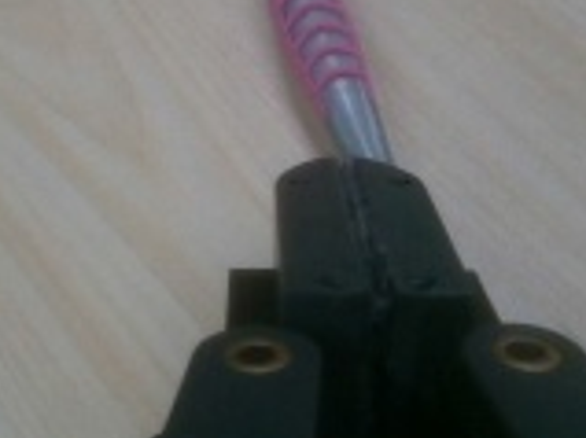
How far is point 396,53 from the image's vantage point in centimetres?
15.1

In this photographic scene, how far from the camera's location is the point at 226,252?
0.452ft

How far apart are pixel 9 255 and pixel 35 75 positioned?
0.124ft

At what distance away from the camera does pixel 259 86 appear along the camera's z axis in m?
0.150

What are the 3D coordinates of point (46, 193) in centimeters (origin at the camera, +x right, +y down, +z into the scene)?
(-4.5, -0.5, 14.5)

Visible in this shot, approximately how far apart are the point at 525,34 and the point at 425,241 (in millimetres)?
78

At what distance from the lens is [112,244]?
140 millimetres

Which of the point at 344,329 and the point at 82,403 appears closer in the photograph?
the point at 344,329

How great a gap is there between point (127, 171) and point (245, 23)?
3.8cm

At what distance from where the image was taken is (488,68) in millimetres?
148

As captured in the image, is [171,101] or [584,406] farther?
[171,101]

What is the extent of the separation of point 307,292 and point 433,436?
0.72 inches

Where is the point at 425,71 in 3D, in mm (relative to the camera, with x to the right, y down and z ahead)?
(24, -27, 148)

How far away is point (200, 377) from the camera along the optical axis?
0.069 m

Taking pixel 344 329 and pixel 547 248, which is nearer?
pixel 344 329

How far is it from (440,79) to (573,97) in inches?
0.93

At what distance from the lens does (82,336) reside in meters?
0.134

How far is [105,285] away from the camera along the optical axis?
0.450 ft

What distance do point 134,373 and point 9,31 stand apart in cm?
7.7

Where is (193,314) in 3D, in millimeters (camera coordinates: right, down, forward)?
(-17, 16, 134)

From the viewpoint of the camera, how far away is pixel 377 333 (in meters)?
0.081

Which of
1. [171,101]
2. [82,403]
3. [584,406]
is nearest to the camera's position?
[584,406]

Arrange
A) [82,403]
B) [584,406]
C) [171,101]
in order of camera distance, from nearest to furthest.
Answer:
[584,406] < [82,403] < [171,101]
